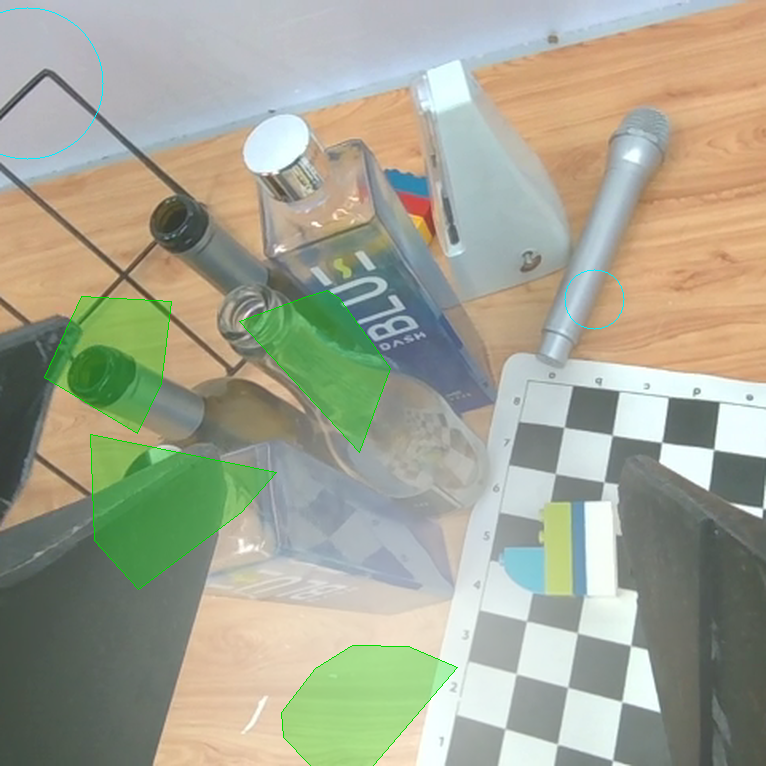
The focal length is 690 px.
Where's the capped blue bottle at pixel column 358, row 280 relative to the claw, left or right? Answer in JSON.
{"value": "left"}
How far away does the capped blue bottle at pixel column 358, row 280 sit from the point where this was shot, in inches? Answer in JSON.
{"value_in": 14.2}
